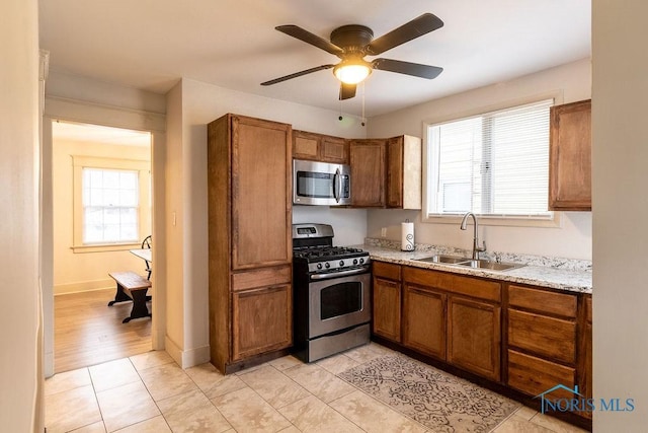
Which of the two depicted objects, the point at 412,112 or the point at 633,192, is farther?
the point at 412,112

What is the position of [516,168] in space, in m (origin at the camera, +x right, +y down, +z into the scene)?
(1.79, -0.44, 3.20)

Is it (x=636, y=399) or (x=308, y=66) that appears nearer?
(x=636, y=399)

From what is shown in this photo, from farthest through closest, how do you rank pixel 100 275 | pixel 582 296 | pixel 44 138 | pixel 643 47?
pixel 100 275
pixel 44 138
pixel 582 296
pixel 643 47

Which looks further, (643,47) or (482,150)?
(482,150)

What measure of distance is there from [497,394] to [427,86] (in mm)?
2753

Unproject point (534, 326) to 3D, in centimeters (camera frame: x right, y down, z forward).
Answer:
(149, 77, 244)

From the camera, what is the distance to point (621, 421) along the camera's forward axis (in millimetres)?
821

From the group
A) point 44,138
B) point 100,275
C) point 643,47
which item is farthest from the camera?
point 100,275

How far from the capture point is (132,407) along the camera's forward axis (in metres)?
2.50

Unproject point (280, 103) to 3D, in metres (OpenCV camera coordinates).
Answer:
(-0.48, -1.25, 3.83)

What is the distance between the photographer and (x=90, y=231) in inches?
237

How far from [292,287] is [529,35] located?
2.75 meters

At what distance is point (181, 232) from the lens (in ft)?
10.4

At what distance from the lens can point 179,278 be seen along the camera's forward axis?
3.21 metres

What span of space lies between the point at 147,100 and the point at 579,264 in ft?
13.5

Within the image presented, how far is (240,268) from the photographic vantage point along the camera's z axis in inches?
117

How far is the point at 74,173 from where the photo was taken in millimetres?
5797

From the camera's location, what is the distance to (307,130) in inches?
160

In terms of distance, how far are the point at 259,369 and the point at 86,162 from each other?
5034 millimetres

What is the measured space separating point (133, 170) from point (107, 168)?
40cm

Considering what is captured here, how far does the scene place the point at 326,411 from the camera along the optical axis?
8.01 feet

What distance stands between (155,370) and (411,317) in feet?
7.77
